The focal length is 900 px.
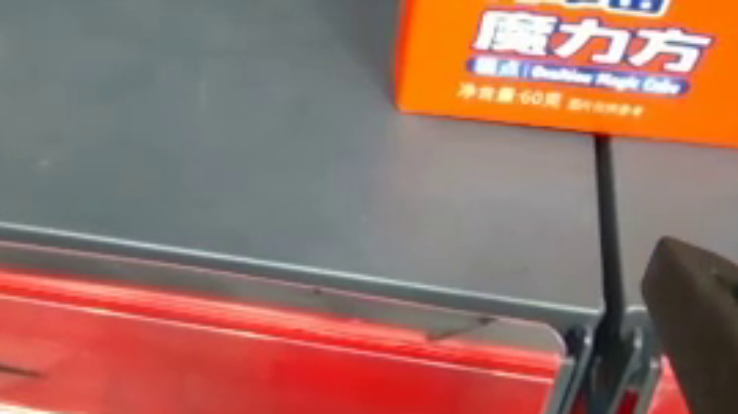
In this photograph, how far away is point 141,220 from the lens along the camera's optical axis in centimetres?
20.5

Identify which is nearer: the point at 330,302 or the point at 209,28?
the point at 330,302

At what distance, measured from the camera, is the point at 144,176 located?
0.214 m

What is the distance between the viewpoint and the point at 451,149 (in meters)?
0.229

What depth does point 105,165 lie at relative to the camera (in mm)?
215

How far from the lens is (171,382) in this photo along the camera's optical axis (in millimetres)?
206

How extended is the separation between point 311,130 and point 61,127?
6.3cm

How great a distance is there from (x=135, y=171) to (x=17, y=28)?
63 millimetres

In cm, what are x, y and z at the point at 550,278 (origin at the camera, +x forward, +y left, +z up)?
(20.7, -3.9, -1.6)

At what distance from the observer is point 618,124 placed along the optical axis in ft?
0.764

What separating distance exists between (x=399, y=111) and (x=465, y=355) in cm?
7.0

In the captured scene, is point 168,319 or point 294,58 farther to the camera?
point 294,58

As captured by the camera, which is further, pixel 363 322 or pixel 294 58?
pixel 294 58

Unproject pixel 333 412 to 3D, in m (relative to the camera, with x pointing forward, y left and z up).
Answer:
(0.207, 0.009, -0.048)

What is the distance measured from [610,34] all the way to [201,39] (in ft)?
0.342

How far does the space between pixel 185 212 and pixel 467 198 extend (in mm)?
67

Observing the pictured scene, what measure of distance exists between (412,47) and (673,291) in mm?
112

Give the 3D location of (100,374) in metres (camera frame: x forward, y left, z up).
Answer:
(0.207, 0.065, -0.040)

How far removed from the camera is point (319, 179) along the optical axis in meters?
0.219

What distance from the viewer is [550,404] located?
0.202m

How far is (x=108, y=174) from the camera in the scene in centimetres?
21.3
